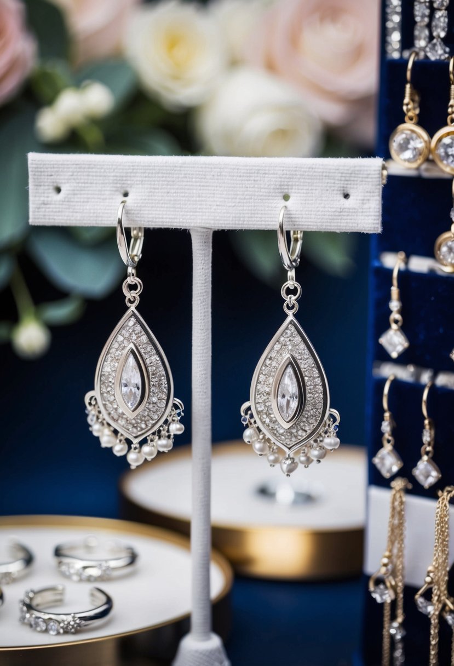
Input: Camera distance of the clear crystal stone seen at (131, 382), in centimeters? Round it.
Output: About 29cm.
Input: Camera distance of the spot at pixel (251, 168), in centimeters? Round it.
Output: About 29cm.
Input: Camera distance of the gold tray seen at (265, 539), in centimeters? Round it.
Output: About 37cm.
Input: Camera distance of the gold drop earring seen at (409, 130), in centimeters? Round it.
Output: About 30cm.
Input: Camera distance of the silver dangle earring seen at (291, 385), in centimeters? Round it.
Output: About 29cm.
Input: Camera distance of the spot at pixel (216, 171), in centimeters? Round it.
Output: About 29cm.
